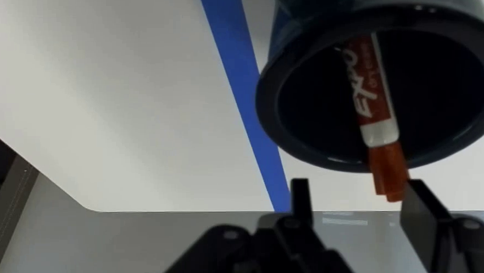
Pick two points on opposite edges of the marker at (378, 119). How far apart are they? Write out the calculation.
True size ≈ 1.7 cm
Edges: (359, 124), (395, 115)
Size in pixels = sqrt((395 - 359)^2 + (124 - 115)^2) = 37 px
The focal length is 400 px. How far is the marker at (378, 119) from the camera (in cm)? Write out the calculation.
Distance = focal length * true size / size in pixels = 400 * 1.7 / 37 = 18.4 cm
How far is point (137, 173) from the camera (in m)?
0.413
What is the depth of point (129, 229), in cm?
124.3
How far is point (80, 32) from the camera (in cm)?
26.1
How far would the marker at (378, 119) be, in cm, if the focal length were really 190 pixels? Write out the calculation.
Distance = focal length * true size / size in pixels = 190 * 1.7 / 37 = 8.7 cm
